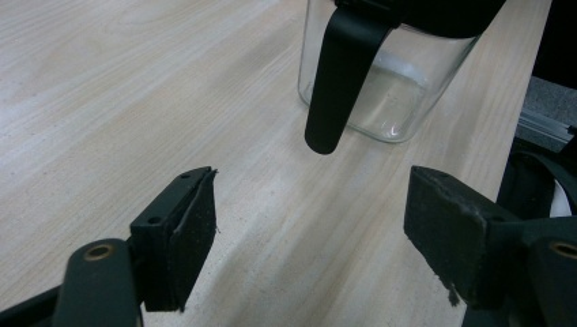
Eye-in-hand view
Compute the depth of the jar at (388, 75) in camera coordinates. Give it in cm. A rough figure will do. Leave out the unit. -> 13
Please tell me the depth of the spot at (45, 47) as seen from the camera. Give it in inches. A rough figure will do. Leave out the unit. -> 8
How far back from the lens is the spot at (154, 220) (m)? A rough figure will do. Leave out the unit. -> 0.07
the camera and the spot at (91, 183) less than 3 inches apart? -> no
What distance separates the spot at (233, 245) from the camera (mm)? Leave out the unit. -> 130
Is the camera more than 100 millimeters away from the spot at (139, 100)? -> yes
